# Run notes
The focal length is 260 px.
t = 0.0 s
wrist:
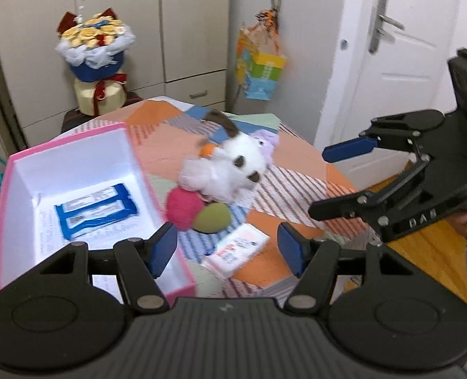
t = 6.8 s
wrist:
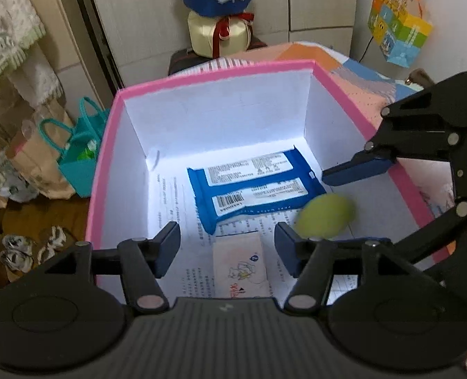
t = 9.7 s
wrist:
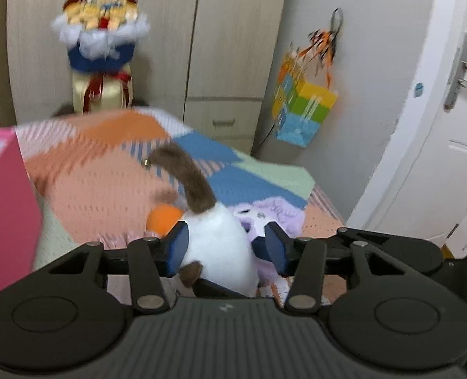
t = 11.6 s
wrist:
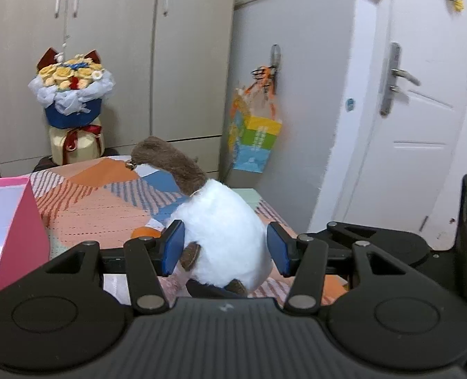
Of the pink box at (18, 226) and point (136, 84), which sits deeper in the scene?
point (136, 84)
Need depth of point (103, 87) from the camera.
0.642 m
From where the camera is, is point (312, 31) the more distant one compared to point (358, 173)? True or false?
false
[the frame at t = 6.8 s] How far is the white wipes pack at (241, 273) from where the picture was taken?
0.203 m
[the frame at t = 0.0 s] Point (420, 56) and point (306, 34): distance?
0.622 m
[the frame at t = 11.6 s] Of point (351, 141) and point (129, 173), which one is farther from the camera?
point (351, 141)
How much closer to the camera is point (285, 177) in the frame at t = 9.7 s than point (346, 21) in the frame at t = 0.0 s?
0.213 m
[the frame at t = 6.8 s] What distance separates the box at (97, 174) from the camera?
0.160 m
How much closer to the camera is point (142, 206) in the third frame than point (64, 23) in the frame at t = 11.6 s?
0.364 m
